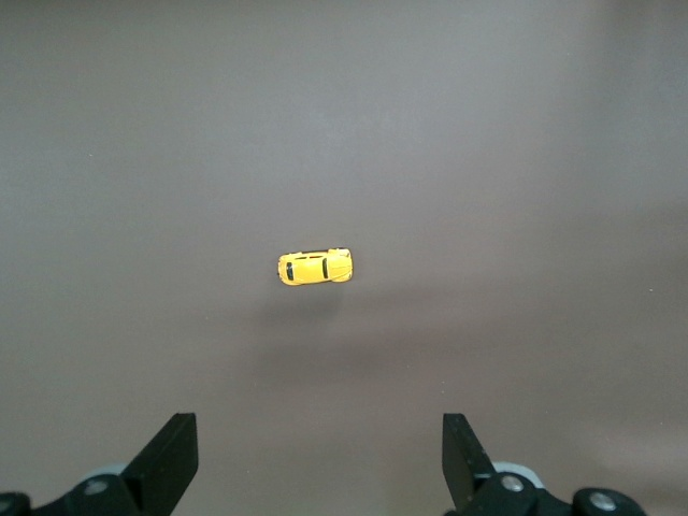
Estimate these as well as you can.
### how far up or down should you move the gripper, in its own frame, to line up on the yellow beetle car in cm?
up 1.8 centimeters

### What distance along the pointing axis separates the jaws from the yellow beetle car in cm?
41.7 centimeters

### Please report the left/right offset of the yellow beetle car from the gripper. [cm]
left 3.3 centimeters

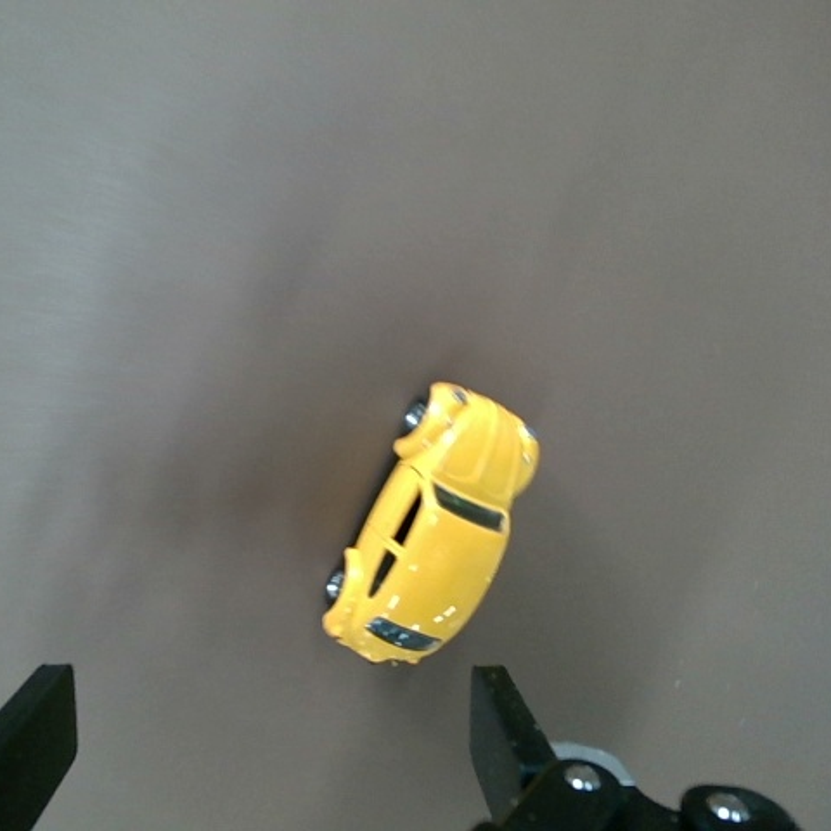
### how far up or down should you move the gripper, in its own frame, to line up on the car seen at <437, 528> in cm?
up 2.2 centimeters

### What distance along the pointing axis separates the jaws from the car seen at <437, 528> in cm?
5.9 centimeters

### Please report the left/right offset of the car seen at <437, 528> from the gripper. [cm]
right 5.0 centimeters

